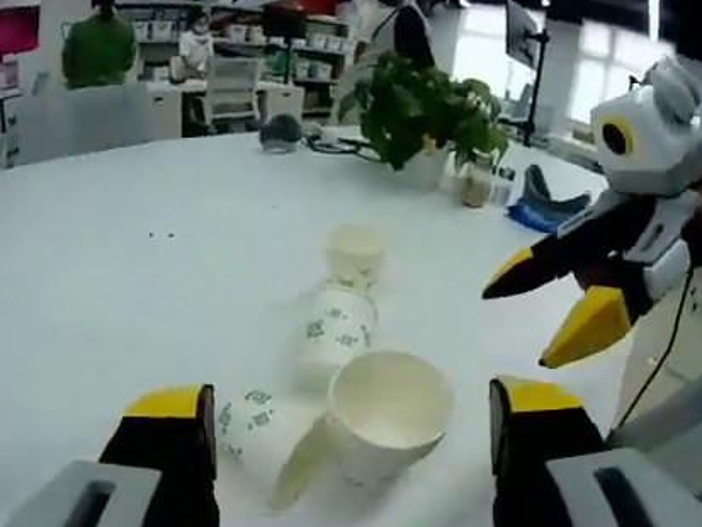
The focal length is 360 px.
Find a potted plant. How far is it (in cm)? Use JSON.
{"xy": [420, 116], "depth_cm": 72.5}
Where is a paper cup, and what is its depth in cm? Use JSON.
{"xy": [391, 402], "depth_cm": 19.8}
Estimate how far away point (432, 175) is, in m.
0.837
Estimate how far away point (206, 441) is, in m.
0.077
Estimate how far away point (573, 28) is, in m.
4.052
